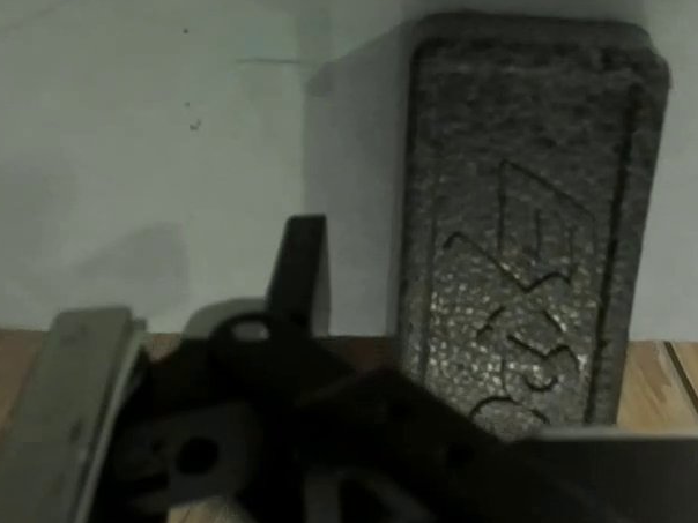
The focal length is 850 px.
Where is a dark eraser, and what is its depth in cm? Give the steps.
Pixel: (534, 226)
Endpoints: (398, 217), (644, 235)
Size in the image = sqrt((644 - 398)^2 + (235 - 217)^2) = 247 px
Real size: about 5.3 cm
Distance = focal length * real size / size in the image = 850 * 5.3 / 247 = 18.2 cm
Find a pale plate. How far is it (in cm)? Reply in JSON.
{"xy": [110, 120], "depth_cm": 20.3}
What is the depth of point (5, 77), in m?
0.202
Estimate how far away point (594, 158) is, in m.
0.178
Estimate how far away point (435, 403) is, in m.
0.092
